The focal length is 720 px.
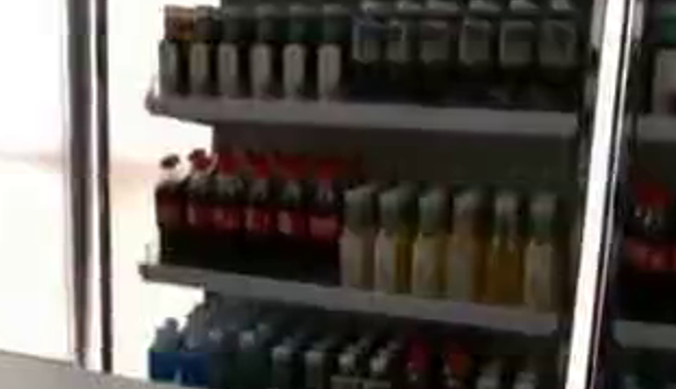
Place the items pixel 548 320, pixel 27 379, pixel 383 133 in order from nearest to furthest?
1. pixel 27 379
2. pixel 548 320
3. pixel 383 133

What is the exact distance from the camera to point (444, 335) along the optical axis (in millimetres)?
1523

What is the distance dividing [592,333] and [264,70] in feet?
2.68

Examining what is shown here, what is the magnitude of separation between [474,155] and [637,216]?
1.646 ft

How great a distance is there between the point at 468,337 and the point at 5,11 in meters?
1.92

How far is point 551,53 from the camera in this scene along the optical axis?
1.32m

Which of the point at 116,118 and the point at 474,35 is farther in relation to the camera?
the point at 116,118

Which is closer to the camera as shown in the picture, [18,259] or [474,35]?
[474,35]

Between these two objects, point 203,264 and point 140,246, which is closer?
point 203,264

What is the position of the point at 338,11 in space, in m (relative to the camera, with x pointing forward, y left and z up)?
(1.464, -0.002, 0.354)

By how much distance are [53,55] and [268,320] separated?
133.2 centimetres

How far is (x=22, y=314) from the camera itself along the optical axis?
8.448ft

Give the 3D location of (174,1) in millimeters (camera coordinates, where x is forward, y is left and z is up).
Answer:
(2274, 492, 579)

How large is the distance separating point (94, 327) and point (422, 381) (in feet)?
4.73

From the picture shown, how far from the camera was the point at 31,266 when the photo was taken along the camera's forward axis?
2.54 metres

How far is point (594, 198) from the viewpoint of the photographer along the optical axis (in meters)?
1.15

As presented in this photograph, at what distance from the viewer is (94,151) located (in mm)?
2365

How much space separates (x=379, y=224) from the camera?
1.44 metres

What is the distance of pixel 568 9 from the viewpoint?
1.32m

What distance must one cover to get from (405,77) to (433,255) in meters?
0.35

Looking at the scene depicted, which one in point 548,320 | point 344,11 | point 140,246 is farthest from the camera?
point 140,246

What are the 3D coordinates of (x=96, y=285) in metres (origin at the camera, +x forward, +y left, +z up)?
(2.398, 0.801, -0.306)

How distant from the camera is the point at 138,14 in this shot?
2.33 meters
